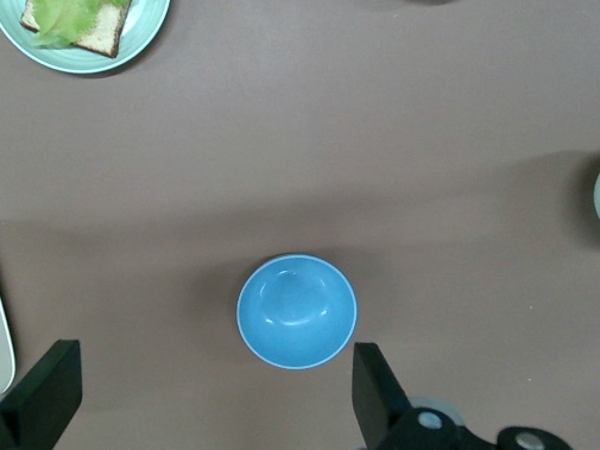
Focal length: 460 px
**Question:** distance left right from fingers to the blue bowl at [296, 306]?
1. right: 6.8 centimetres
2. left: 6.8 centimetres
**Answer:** 1

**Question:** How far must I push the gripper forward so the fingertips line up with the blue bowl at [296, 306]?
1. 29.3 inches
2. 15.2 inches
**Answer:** 2

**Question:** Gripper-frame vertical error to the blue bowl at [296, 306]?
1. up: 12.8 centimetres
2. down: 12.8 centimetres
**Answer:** 2

